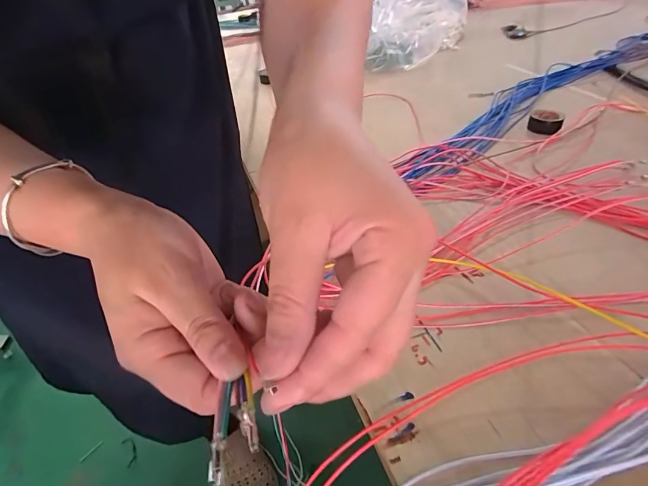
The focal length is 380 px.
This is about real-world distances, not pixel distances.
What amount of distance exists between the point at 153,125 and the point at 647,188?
50.3 centimetres

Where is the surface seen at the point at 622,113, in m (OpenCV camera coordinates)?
(0.399, -0.175, 0.551)

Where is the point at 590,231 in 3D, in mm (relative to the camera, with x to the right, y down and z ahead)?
(247, -11, 381)

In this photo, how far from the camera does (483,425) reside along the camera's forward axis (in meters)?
0.245

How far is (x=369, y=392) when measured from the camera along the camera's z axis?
25.9cm

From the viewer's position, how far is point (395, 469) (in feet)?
0.741

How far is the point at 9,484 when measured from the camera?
3.208 ft

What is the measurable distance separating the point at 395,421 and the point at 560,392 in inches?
4.21

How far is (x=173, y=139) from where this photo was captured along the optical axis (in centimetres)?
40.6

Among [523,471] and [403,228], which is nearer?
[403,228]

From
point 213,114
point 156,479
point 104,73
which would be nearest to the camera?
point 104,73

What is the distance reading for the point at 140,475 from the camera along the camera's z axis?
0.882 metres

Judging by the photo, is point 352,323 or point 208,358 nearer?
point 352,323

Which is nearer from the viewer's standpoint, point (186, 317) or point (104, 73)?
point (186, 317)

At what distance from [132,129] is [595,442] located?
1.386ft

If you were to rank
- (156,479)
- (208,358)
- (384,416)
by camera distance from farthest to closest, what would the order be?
(156,479) > (384,416) > (208,358)

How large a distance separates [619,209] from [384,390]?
0.303 m

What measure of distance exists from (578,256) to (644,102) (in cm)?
35.5

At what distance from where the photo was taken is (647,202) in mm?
388

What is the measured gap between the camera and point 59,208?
0.680 ft

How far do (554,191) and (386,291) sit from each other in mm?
368

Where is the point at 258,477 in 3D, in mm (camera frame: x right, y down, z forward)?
(-148, 513, 836)

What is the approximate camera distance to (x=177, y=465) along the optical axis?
0.898 m
